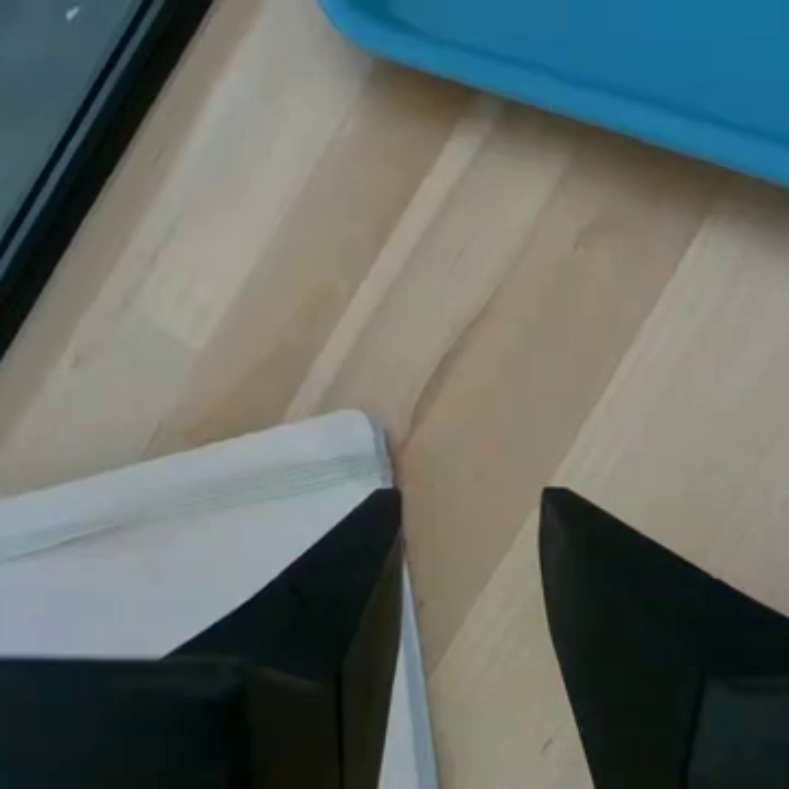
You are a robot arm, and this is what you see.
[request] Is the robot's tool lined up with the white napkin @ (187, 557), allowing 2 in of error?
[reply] No.
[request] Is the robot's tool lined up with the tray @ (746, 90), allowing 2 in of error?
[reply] No.
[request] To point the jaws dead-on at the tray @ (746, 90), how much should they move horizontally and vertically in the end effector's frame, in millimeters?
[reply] Right 97 mm; up 72 mm.
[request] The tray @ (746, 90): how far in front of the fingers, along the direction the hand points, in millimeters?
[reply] Roughly 144 mm.
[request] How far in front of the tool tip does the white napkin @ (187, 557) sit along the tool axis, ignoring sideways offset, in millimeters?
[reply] Roughly 122 mm.
